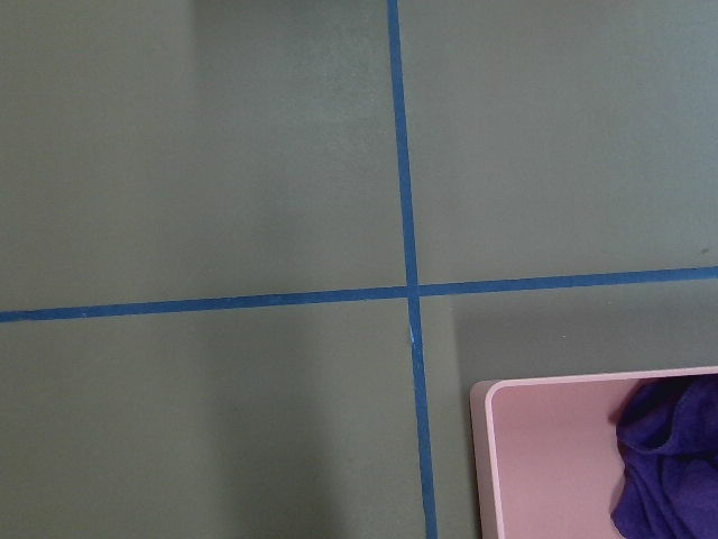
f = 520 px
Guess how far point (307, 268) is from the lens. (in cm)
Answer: It's roughly 46.0 centimetres from the lens.
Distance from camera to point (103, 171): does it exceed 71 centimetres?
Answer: no
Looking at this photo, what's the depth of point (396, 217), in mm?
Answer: The camera is 465 millimetres from point (396, 217).
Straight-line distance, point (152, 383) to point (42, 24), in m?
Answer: ~0.359 metres
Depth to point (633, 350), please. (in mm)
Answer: 447 millimetres from the camera.
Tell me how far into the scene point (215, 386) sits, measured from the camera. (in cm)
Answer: Its depth is about 44.7 centimetres.
